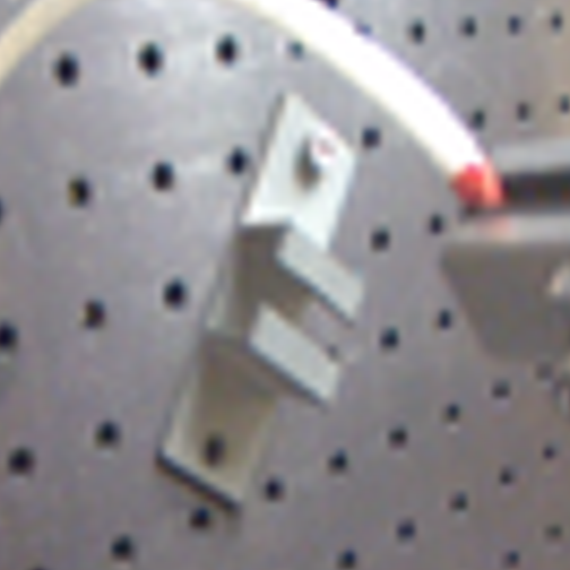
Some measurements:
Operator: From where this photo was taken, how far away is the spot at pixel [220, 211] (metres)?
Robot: 0.257 m
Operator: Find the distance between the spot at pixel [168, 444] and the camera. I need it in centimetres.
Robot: 24.5 cm
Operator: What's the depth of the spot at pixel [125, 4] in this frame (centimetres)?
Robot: 23.9 cm
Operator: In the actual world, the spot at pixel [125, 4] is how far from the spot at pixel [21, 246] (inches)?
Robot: 2.2 in
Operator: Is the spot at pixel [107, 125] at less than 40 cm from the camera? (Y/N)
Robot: Y
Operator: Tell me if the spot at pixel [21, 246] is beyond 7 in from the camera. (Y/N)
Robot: Y
